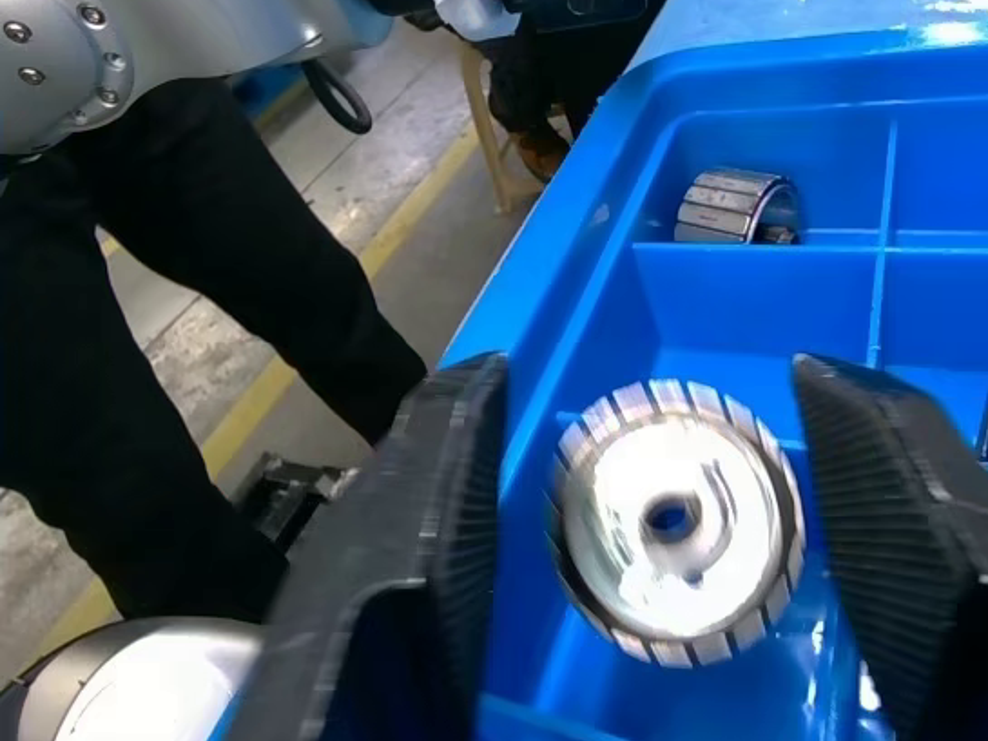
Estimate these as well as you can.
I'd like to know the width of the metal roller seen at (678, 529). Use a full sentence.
The real width of the metal roller seen at (678, 529) is roughly 3 centimeters.

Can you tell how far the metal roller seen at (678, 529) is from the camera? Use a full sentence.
From the lens, the metal roller seen at (678, 529) is about 10 centimeters away.

